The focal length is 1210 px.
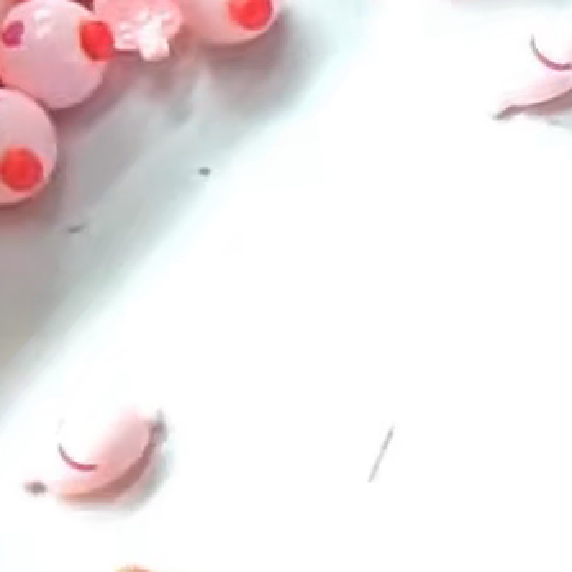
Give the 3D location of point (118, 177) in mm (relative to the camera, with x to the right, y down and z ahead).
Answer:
(-52, -34, 379)

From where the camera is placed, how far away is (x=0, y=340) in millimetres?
364

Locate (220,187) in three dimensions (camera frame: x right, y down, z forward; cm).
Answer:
(-2.0, -3.0, 37.2)

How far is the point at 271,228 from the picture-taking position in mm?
365

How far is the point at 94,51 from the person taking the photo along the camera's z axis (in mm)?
371

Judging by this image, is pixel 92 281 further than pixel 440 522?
Yes

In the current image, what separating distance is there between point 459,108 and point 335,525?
13.2 cm

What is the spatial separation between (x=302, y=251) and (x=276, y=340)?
0.029 m

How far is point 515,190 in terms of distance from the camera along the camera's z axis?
0.357 m

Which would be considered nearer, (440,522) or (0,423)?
(440,522)

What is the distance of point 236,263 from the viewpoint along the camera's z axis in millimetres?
363

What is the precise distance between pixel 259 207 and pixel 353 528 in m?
0.102

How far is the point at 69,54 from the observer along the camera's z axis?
0.375 metres

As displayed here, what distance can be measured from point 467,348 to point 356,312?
0.034m

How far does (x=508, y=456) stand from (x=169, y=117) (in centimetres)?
15.2

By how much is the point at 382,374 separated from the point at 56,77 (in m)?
0.137

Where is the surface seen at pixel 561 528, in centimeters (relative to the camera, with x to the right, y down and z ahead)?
(7.1, 6.2, 31.4)

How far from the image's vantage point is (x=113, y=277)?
36.6cm

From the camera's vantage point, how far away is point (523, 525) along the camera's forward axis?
31.6 centimetres

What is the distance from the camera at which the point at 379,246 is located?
359mm
